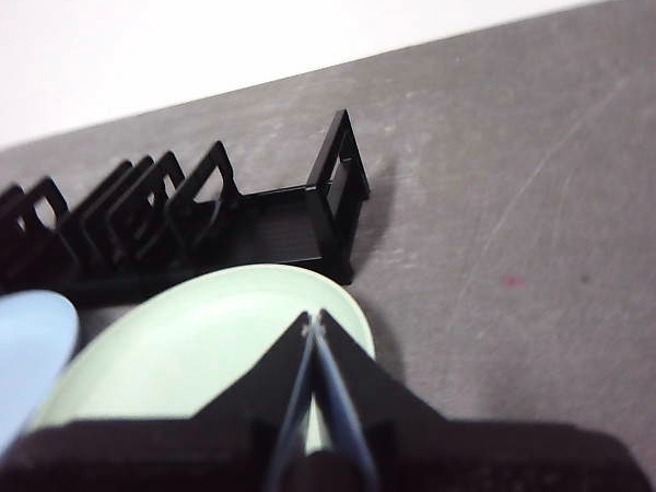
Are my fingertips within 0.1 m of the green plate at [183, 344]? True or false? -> false
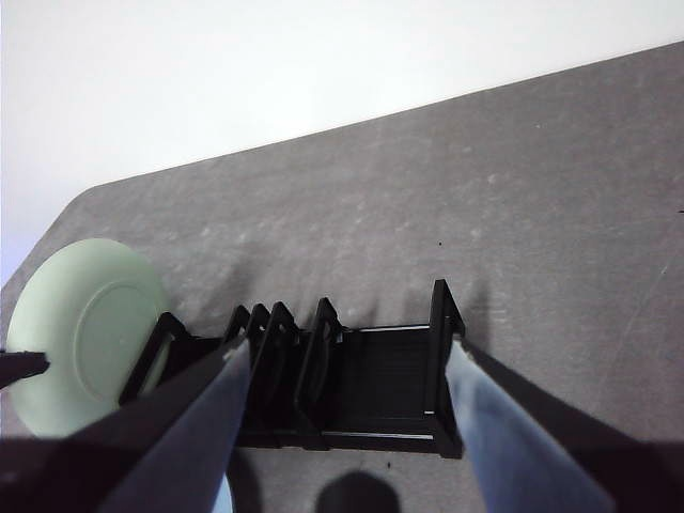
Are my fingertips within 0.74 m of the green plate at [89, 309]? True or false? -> true
